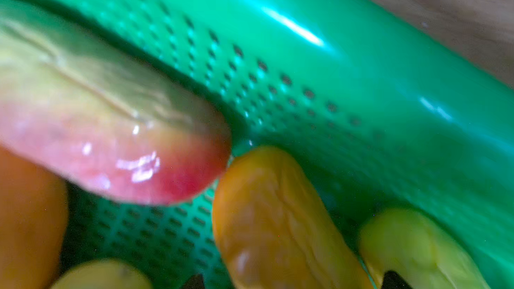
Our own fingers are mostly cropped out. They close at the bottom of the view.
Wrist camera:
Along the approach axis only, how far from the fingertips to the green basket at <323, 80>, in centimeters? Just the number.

0.9

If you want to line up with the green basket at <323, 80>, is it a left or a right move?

right

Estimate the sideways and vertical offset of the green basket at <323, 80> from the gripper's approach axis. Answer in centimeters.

right 1.0, up 7.4

